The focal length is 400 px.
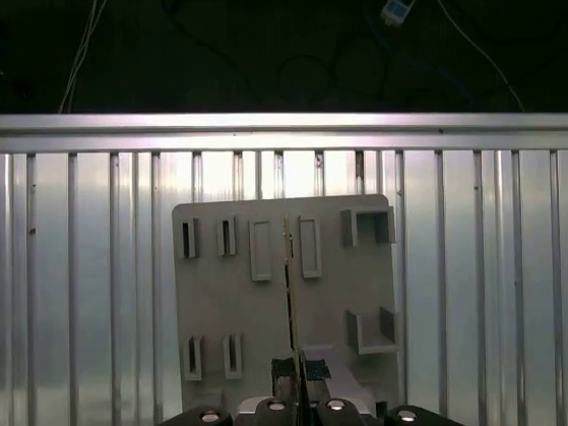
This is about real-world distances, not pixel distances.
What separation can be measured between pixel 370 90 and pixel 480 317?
97.9 centimetres

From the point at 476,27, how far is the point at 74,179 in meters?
1.328

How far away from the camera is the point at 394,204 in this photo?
39.8 cm

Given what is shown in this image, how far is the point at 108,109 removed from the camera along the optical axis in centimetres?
119.6

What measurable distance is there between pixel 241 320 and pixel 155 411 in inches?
4.79

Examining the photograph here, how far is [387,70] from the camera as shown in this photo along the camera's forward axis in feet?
4.120

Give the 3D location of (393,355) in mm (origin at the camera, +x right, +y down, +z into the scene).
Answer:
(105, 137, 384)

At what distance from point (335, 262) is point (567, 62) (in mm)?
1358

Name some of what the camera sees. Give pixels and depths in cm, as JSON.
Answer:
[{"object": "grey fixture plate", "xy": [216, 305], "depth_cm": 37.6}]

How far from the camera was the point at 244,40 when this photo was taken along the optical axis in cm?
123.6

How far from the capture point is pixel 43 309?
1.229 feet

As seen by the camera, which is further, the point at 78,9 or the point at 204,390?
the point at 78,9

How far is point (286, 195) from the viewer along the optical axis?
15.45 inches

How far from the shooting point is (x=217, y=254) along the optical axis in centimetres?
37.8

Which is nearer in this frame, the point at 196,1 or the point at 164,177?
the point at 164,177

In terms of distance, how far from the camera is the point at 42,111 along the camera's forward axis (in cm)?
118.3

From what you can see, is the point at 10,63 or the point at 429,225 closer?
the point at 429,225

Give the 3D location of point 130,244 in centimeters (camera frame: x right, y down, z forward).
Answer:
(-14.8, 3.0, 38.3)
